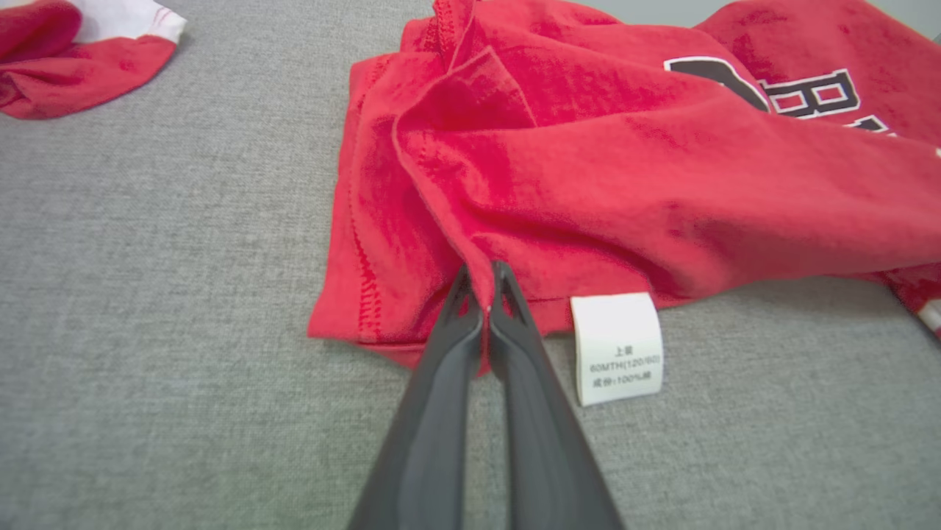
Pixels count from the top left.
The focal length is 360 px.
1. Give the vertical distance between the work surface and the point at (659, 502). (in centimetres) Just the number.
0.0
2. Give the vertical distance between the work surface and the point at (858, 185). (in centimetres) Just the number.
3.5
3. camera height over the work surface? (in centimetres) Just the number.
10.6
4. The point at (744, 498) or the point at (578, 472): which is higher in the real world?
point at (578, 472)
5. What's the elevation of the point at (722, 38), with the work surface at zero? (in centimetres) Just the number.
2.7
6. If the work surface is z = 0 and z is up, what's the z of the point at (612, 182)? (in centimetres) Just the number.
2.5
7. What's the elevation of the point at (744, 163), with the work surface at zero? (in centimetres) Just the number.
2.8
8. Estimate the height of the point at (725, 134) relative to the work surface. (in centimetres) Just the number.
2.9
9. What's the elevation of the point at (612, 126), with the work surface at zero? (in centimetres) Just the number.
2.8
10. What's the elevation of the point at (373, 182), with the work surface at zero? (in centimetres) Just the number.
1.5
